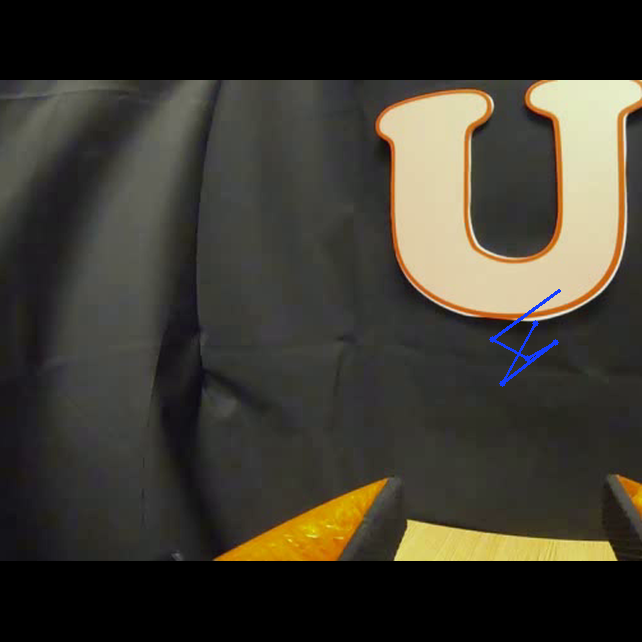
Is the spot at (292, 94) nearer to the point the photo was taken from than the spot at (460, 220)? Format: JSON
{"answer": false}

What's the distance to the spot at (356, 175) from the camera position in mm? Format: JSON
{"answer_mm": 566}

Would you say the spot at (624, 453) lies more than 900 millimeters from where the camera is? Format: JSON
{"answer": false}

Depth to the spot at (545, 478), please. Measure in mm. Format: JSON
{"answer_mm": 441}

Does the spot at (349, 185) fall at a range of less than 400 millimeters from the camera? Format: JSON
{"answer": false}

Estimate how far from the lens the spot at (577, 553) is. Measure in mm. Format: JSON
{"answer_mm": 403}

